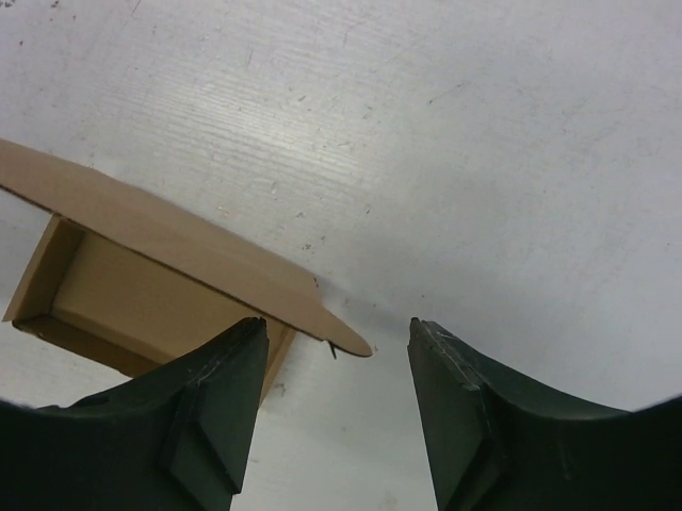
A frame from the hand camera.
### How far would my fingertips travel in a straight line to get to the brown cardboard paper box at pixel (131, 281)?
about 15.0 cm

